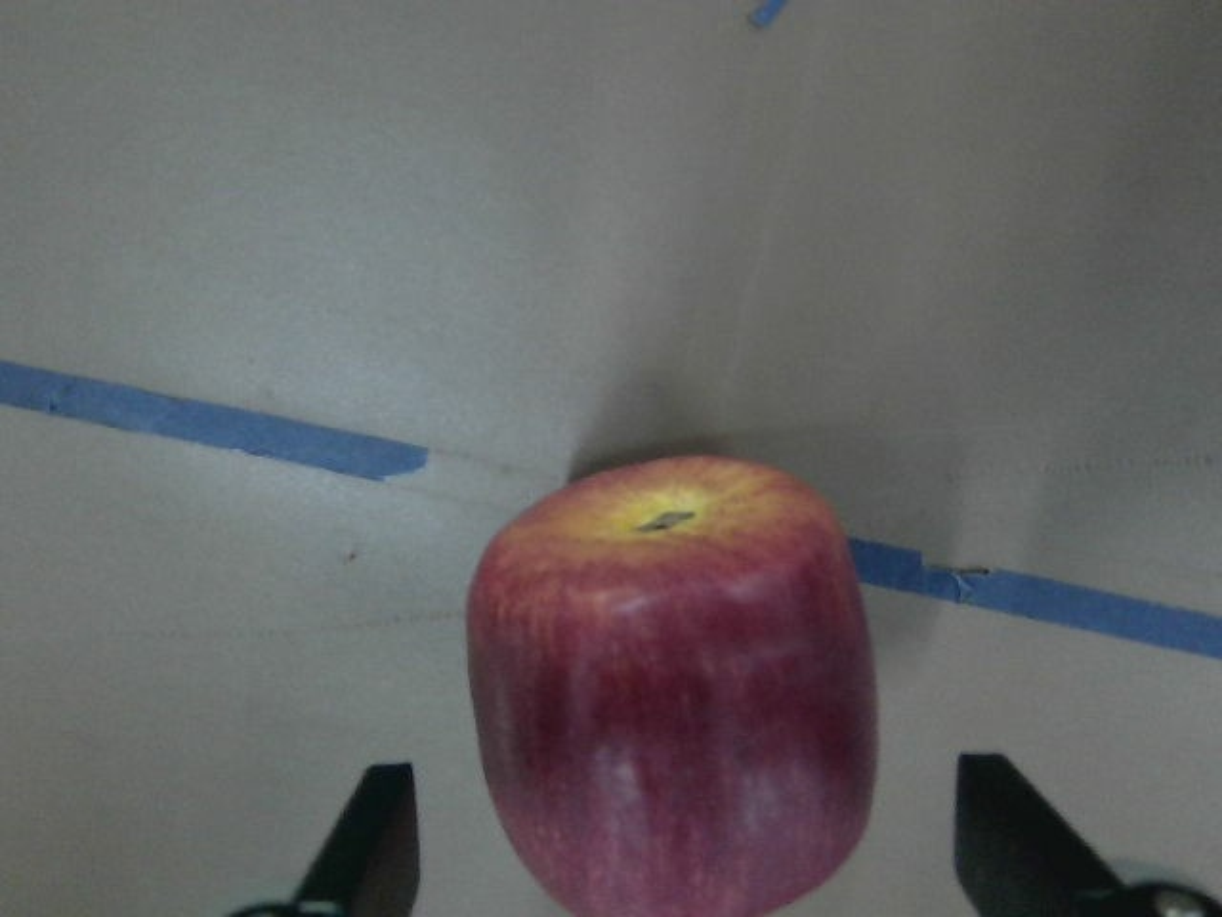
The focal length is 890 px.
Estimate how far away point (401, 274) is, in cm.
18.1
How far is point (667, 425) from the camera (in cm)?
18.7
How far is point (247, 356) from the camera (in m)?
0.189
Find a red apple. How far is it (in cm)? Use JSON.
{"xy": [673, 663], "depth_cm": 12.8}
